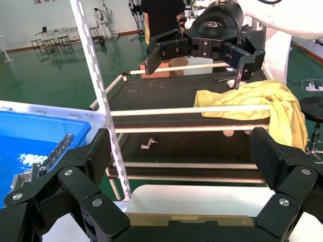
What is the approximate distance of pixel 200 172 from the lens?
1322 mm

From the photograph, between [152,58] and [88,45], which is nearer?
[152,58]

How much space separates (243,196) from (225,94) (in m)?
0.69

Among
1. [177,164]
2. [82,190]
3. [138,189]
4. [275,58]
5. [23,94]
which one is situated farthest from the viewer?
[23,94]

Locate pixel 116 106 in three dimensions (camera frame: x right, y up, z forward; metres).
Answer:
(-0.286, 0.095, 1.423)

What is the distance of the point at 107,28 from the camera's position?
18.422 feet

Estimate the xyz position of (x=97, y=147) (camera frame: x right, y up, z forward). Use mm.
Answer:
(-38, -16, 132)

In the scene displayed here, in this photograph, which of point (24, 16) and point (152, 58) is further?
point (24, 16)

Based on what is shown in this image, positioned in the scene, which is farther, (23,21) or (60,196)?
(23,21)

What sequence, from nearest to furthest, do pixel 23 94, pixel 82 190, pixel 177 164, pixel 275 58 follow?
pixel 82 190
pixel 177 164
pixel 275 58
pixel 23 94

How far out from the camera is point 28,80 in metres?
4.19

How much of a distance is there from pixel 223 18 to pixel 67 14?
5979 mm

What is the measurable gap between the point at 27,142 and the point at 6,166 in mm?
89

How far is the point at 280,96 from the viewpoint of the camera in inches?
45.56

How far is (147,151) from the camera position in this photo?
1581 millimetres

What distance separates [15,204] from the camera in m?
0.09

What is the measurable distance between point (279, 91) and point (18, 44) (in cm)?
639.6

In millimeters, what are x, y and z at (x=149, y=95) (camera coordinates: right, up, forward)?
(-79, 168, 1492)

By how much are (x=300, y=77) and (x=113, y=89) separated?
2.88 metres

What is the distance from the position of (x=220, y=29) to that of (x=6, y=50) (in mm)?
6863

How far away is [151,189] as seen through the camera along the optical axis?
811 mm

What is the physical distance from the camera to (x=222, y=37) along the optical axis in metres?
0.32

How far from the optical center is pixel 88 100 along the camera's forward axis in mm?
3497
